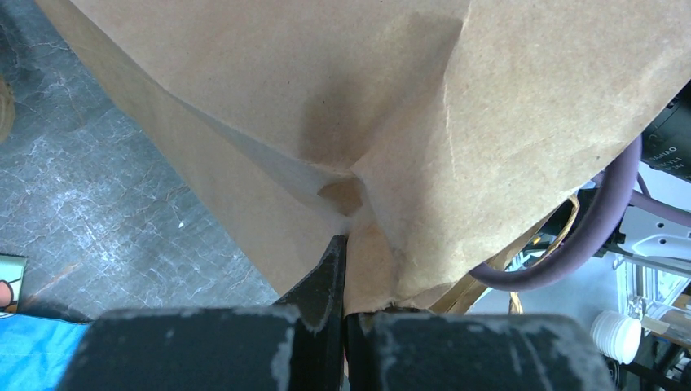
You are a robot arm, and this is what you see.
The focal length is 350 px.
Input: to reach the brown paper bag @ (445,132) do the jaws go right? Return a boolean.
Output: true
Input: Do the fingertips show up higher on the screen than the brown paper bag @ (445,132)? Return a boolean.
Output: false
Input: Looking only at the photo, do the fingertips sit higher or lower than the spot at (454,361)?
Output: higher
